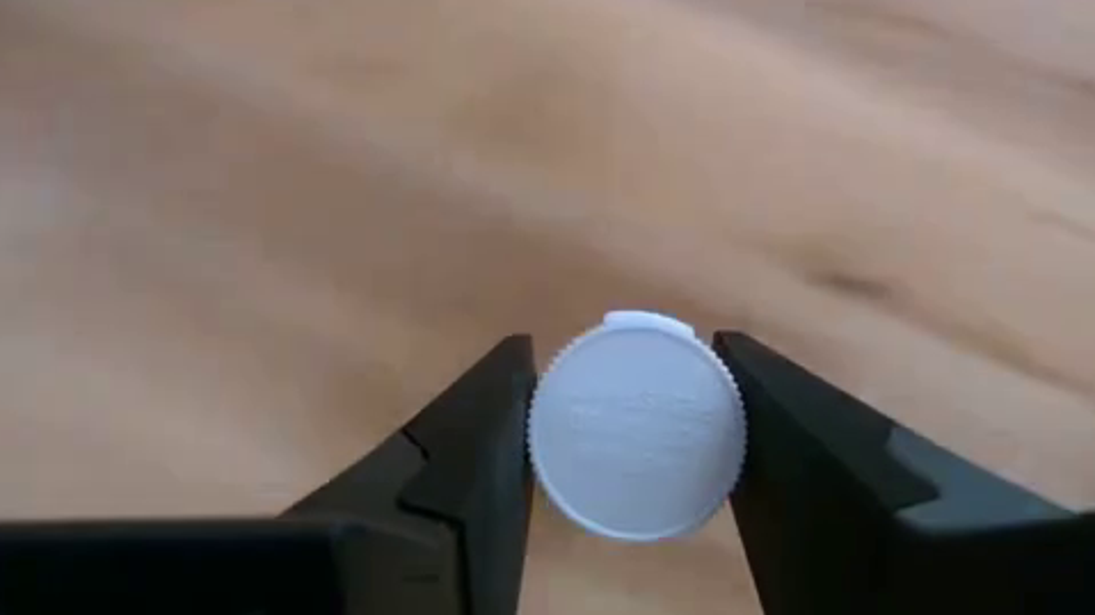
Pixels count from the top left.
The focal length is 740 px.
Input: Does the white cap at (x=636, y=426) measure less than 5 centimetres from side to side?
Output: Yes.
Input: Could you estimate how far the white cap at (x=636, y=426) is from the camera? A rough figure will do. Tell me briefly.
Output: About 9 centimetres.
